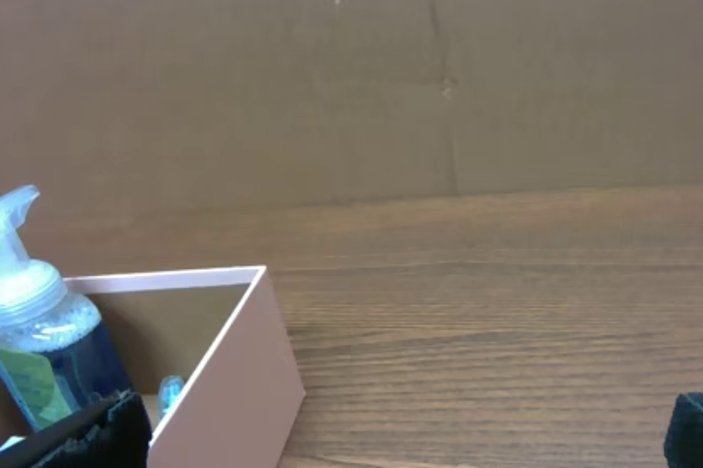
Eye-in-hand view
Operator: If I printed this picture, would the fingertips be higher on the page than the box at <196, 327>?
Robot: No
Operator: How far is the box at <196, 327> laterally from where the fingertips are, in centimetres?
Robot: Left: 13.6 cm
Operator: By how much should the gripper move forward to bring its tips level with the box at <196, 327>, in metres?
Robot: 0.227 m
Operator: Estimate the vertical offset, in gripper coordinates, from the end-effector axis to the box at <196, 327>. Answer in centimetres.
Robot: Down: 14.0 cm
